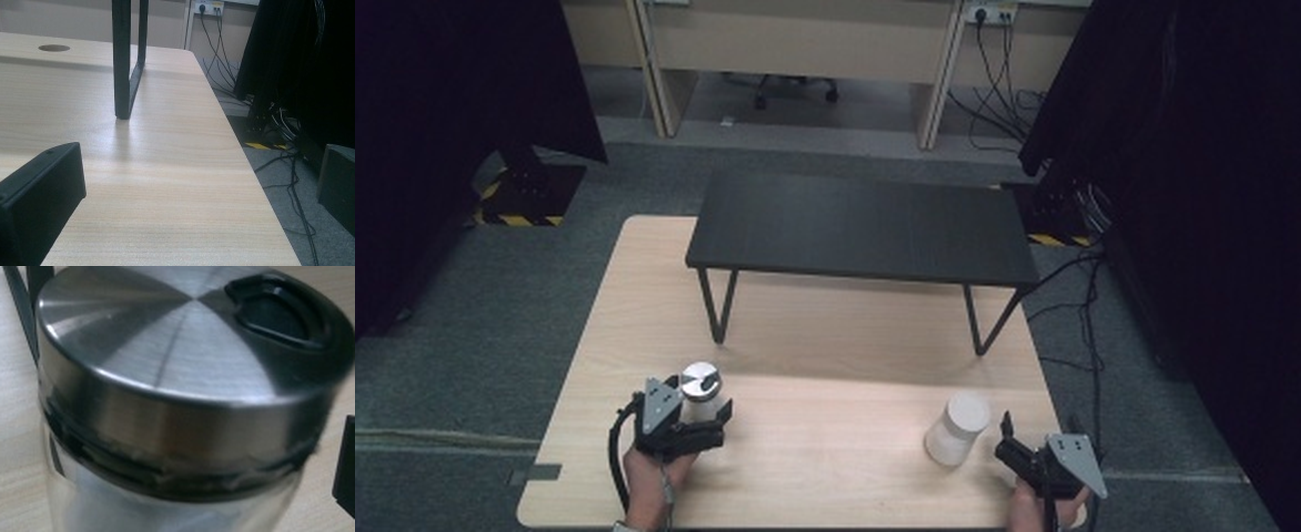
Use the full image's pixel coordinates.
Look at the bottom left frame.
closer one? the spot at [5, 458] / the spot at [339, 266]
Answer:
spot at [5, 458]
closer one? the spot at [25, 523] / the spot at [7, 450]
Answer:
spot at [25, 523]
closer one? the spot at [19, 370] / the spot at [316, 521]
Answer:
spot at [316, 521]
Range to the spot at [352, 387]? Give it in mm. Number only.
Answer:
274
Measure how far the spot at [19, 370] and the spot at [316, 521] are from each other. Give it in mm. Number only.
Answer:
197
